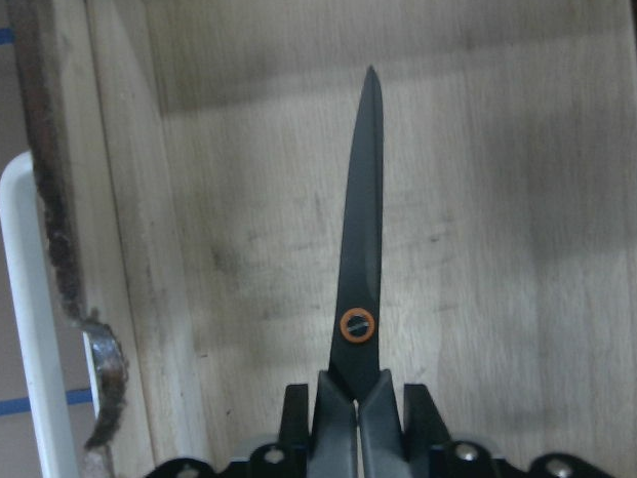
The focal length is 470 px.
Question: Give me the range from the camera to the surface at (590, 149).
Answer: Approx. 20.9 centimetres.

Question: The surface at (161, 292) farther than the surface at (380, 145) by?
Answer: Approx. 4.5 centimetres.

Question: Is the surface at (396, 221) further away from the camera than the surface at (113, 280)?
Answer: Yes.

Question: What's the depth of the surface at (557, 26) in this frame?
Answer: Approx. 20.7 centimetres.

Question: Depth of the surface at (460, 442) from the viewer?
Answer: Approx. 11.6 centimetres.

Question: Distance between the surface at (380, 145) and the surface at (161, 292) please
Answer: Approx. 10.6 centimetres.

